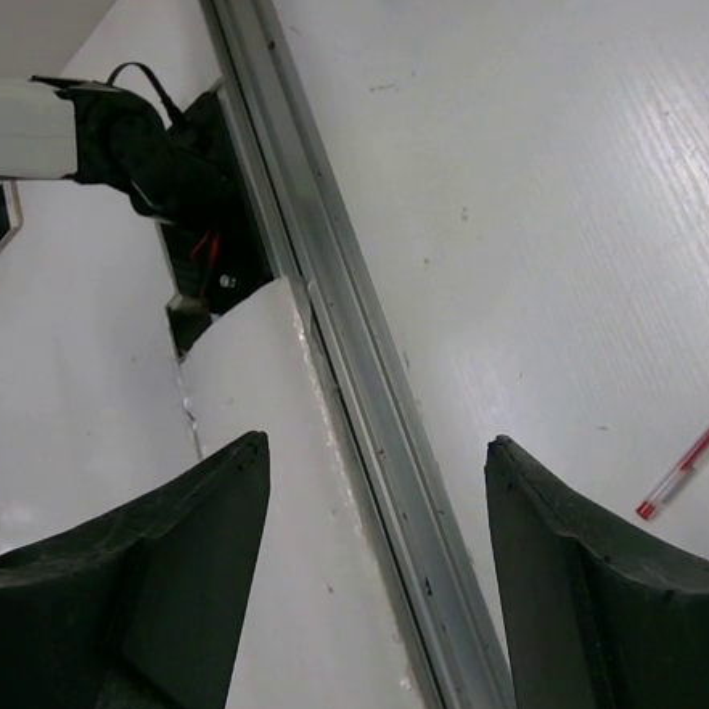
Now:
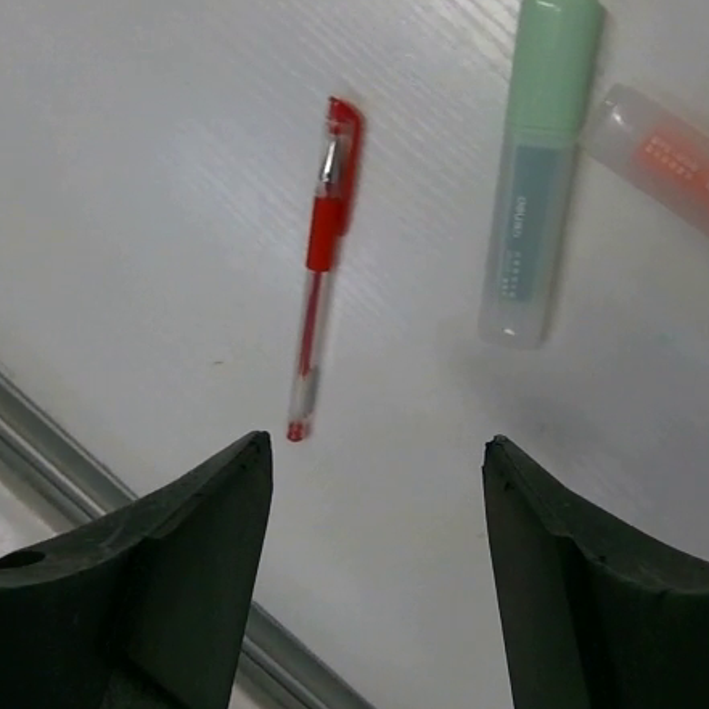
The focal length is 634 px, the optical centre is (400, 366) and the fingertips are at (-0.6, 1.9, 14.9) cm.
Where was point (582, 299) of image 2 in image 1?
out of view
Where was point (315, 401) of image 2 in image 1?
[678, 493]
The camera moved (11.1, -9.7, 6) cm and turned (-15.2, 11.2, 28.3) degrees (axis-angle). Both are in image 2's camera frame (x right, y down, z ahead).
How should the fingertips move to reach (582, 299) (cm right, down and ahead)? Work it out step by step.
In image 1: out of view, so can't triangulate
Depth: about 23.2 cm
Right of the camera = (x - centre x) * depth / focal length = (582 - 400) * 23.2 / 634 = 6.7 cm
Down from the camera = (y - centre y) * depth / focal length = (299 - 366) * 23.2 / 634 = -2.5 cm
From the fingertips = (right, down, depth) - fingertips = (6.7, -2.5, 23.2) - (-0.6, 1.9, 14.9) = (7.3, -4.4, 8.3) cm
Between the fingers? no
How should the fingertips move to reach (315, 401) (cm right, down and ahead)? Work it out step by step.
In image 1: (678, 493)
Lens distortion: small
With the camera's turn undone = (678, 493) rotated by (15.2, -11.2, -28.3) degrees = (531, 217)
Shift in x = 531 - 315 = 216 px
Pixels from centre = 531 - 400 = 131 px
Depth = (focal length * move right - pixels from centre * move ahead) / shift = (634 * 11.1 - 131 * 6) / 216 = (7037.4 - 786) / 216 = 6251.4 / 216 = 28.9 cm
Right of the camera = (x - centre x) * depth / focal length = (315 - 400) * 28.9 / 634 = -3.9 cm
Down from the camera = (y - centre y) * depth / focal length = (401 - 366) * 28.9 / 634 = 1.6 cm
From the fingertips = (right, down, depth) - fingertips = (-3.9, 1.6, 28.9) - (-0.6, 1.9, 14.9) = (-3.3, -0.3, 14.0) cm
Between the fingers? no
